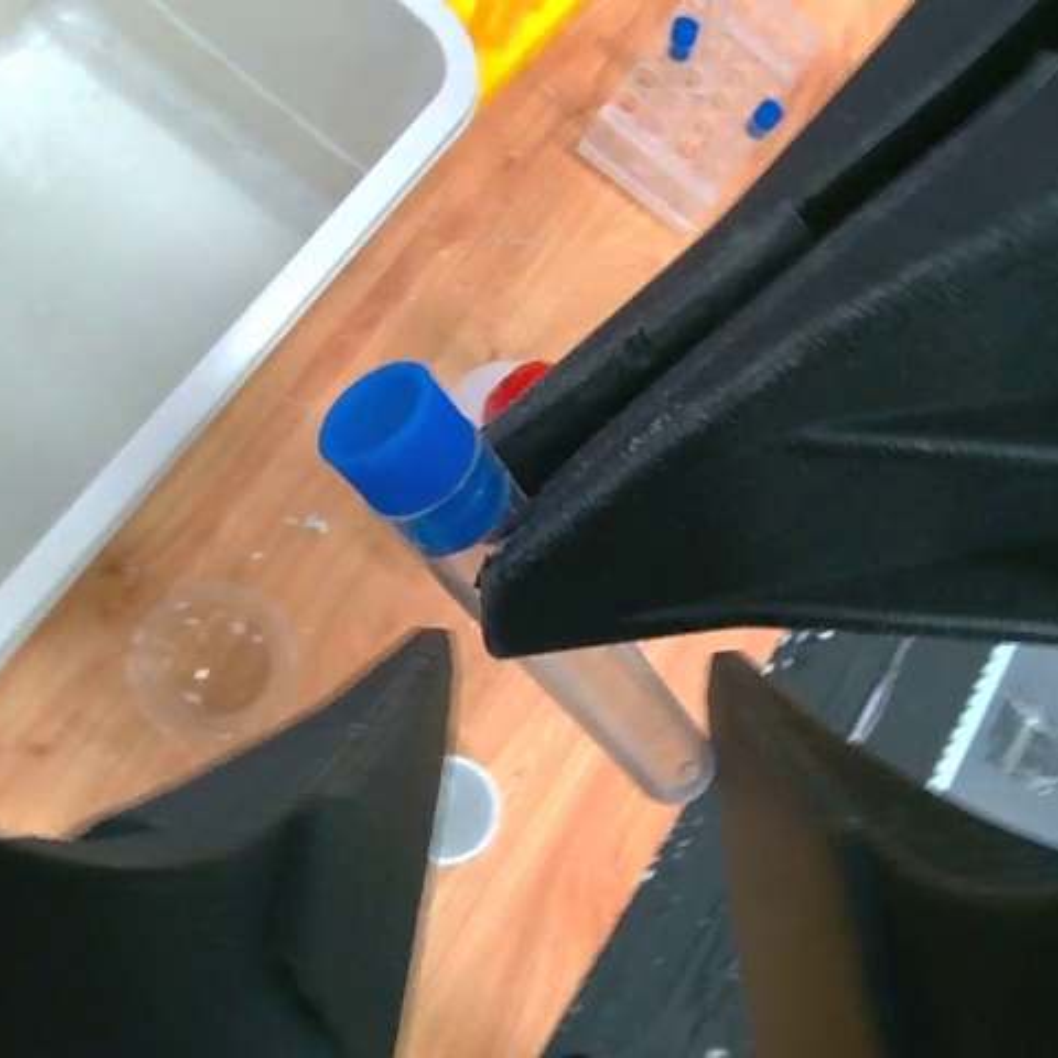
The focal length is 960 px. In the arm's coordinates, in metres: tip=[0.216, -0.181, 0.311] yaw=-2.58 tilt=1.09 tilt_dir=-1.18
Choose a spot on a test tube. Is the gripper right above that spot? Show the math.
Test tube: pixel (395, 441)
Going straight down, the gripper lands at: (574, 657)
Offset right in the image: about -0.036 m
Offset up in the image: about 0.014 m
Image right, in the arm's axes = (cos(yaw), sin(yaw)) = (cos(-2.58), sin(-2.58)) = (-0.846, -0.533)
Image up, in the arm's axes = (-sin(yaw), cos(yaw)) = (0.533, -0.846)
Move = offset right * image right + offset up * image up = -0.036 * (-0.846, -0.533) + 0.014 * (0.533, -0.846) = (0.038, 0.007) m
Goal = tip + move = (0.216, -0.181) + (0.038, 0.007) = (0.254, -0.174) m
Distance to move = sqrt(0.038^2 + 0.007^2) = 0.039 m
Lined up (within 0.02 m)? 0.039 >= 0.02, so no
